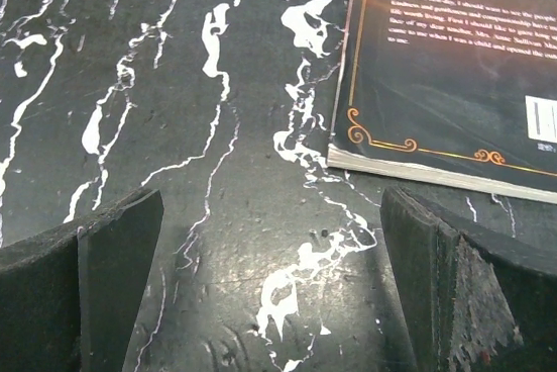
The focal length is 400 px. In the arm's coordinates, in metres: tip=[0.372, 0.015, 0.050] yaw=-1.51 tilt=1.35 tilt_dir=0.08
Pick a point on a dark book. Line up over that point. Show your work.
Dark book: at (471, 72)
Spot straight below the gripper: (265, 217)
Gap right in the picture: about 0.103 m
Gap up in the picture: about 0.068 m
Picture right, in the arm's axes = (cos(yaw), sin(yaw)) = (cos(-1.51), sin(-1.51)) = (0.061, -0.998)
Picture up, in the arm's axes = (-sin(yaw), cos(yaw)) = (0.998, 0.061)
Move = gap right * picture right + gap up * picture up = 0.103 * (0.061, -0.998) + 0.068 * (0.998, 0.061) = (0.074, -0.099) m
Goal = tip + move = (0.372, 0.015) + (0.074, -0.099) = (0.446, -0.084) m
Distance to move = sqrt(0.074^2 + (-0.099)^2) = 0.124 m
Lined up already (within 0.02 m)? 0.124 >= 0.02, so no
